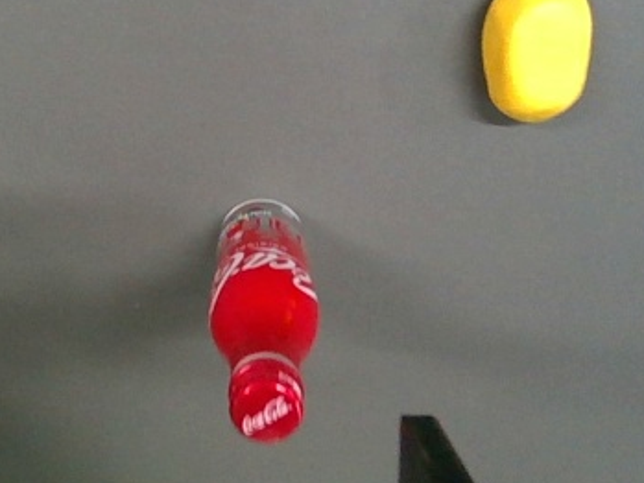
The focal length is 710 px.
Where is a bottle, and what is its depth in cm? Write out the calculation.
Location: (264, 319)
Edges: (209, 320), (320, 320)
Size in pixels = 320 - 209 = 111 px
Physical size ≈ 4.9 cm
Depth = focal length * physical size / size in pixels = 710 * 4.9 / 111 = 31.3 cm
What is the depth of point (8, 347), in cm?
45.9
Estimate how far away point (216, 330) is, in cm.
31.5
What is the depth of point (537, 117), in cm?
39.4
